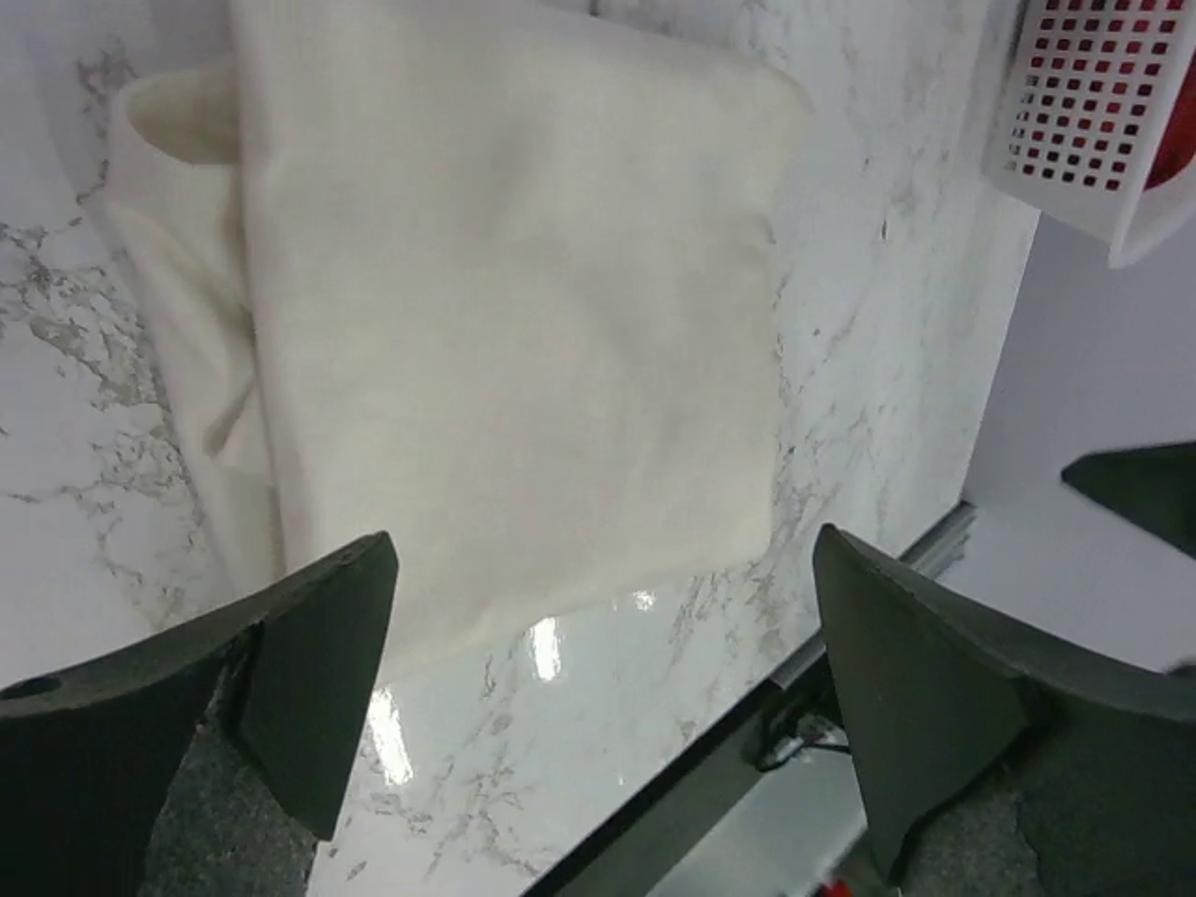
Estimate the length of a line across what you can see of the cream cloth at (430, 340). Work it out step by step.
Physical span ≈ 22.7 cm
Opposite edges: (154, 340), (774, 340)
Span in pixels = 774 − 154 = 620 px
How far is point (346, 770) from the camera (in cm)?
12.2
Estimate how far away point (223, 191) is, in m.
0.174
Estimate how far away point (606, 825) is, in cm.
52.2
